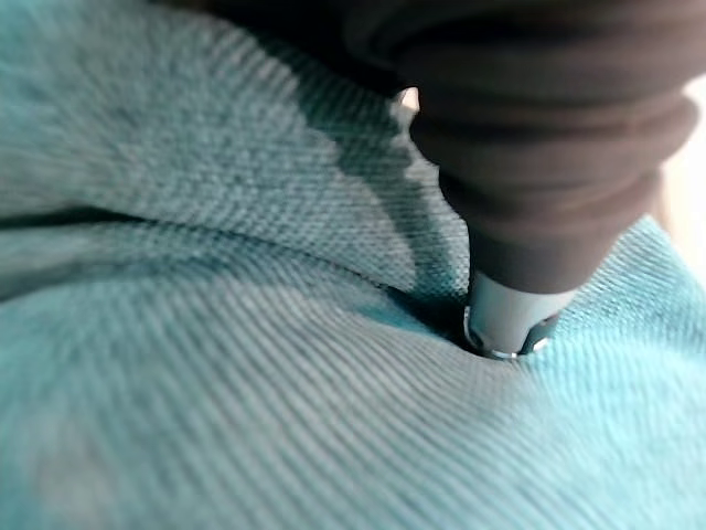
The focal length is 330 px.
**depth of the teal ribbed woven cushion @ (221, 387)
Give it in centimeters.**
about 8.0 cm

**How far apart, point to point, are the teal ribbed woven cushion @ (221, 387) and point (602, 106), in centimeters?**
about 9.8 cm

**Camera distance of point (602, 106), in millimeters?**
about 59 mm

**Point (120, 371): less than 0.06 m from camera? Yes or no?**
no

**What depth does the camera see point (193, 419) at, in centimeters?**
about 7.5 cm

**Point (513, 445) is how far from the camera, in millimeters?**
about 97 mm

